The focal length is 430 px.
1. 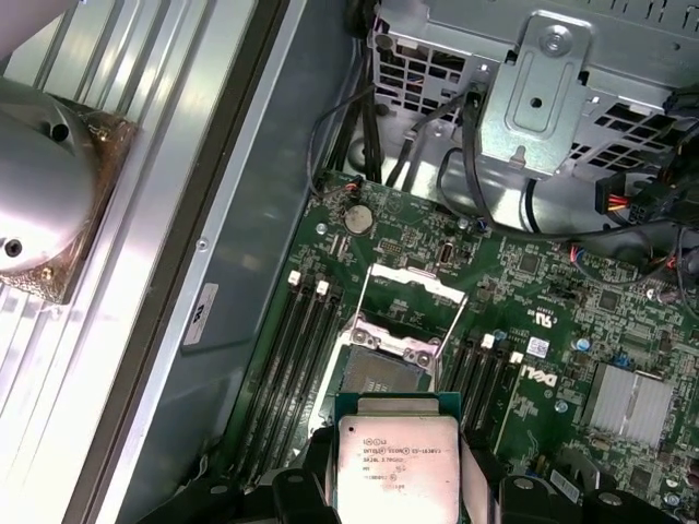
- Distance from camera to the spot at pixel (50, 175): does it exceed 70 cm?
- Nope
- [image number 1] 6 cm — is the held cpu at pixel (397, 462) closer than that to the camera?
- Nope
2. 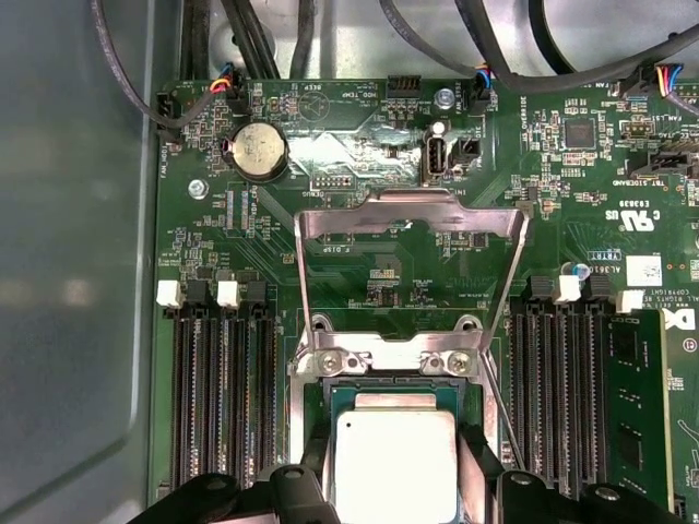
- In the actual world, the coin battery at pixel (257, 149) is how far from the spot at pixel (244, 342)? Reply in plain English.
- The coin battery at pixel (257, 149) and the spot at pixel (244, 342) are 7.2 cm apart.
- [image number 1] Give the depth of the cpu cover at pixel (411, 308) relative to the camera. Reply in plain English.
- Measured from the camera, the cpu cover at pixel (411, 308) is 30.3 cm away.
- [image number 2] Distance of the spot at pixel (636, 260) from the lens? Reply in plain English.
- From the look of it, the spot at pixel (636, 260) is 16.1 cm from the camera.
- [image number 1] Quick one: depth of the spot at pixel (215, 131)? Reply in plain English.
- The distance between the lens and the spot at pixel (215, 131) is 16.7 cm.
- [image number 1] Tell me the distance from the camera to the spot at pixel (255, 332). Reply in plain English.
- The distance from the camera to the spot at pixel (255, 332) is 30.1 cm.
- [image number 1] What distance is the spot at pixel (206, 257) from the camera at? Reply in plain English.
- The range from the camera to the spot at pixel (206, 257) is 16.3 cm.
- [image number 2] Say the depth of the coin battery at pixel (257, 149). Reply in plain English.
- The image puts the coin battery at pixel (257, 149) at a depth of 16.1 cm.
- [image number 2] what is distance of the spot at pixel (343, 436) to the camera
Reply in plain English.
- The spot at pixel (343, 436) is at a depth of 14.9 cm.
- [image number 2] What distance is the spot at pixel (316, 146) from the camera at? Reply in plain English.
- The camera is separated from the spot at pixel (316, 146) by 16.6 cm.
